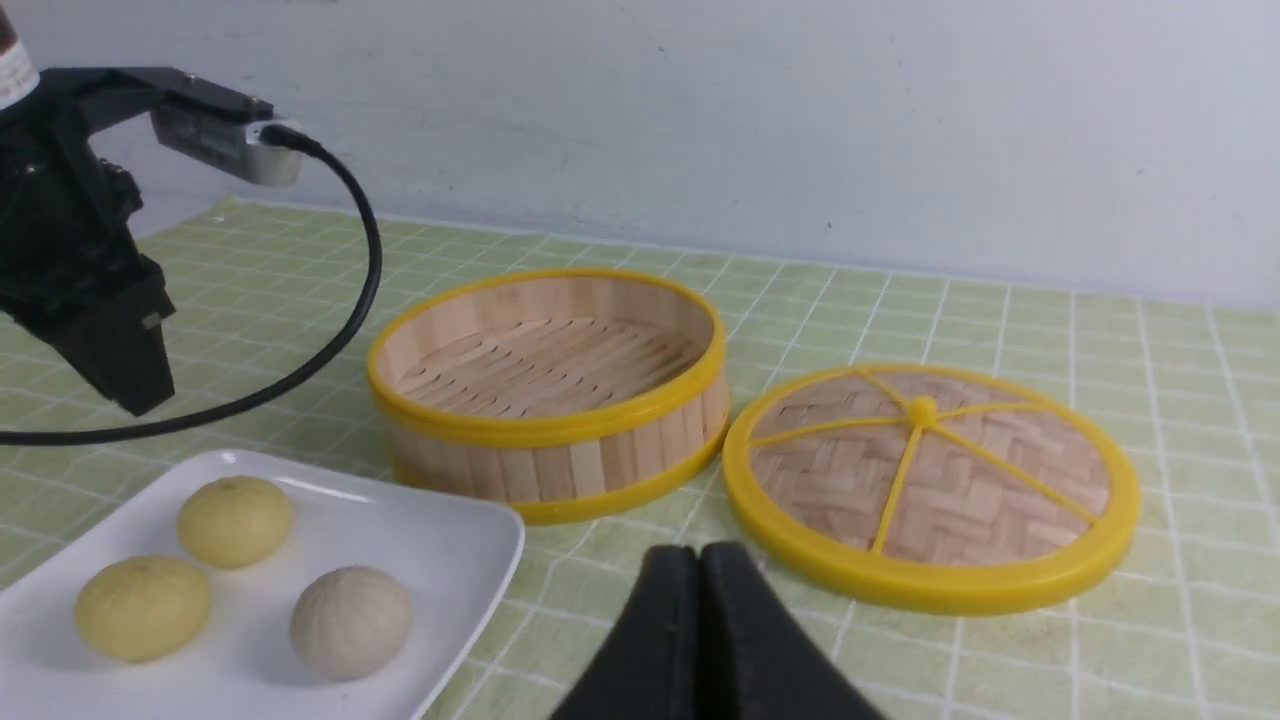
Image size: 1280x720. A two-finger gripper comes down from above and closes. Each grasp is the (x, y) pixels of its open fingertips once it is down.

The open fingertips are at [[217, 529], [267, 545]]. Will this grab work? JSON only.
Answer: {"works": false, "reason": "too_narrow"}

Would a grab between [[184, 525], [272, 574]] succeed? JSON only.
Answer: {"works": true}

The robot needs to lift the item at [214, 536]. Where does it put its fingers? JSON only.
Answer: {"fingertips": [[164, 568], [313, 506]]}

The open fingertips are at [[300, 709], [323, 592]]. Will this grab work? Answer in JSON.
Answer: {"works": true}

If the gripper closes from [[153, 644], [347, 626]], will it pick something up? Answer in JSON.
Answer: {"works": false, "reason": "finger_hits_object"}

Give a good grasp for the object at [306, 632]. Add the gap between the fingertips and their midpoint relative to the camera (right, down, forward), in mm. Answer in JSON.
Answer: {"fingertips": [[279, 646], [433, 630]], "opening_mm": 69, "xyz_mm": [-138, 120, 416]}

